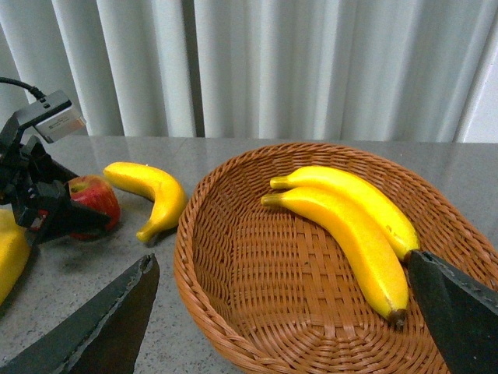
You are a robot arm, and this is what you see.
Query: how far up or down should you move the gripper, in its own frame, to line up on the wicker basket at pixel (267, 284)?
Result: 0.144 meters down.
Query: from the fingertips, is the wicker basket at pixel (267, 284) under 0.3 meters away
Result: Yep.
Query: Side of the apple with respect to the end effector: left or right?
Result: Left.
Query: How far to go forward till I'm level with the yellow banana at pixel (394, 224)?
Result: 0.171 meters.
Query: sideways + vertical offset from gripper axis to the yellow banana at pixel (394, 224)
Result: 0.134 meters right and 0.110 meters down.
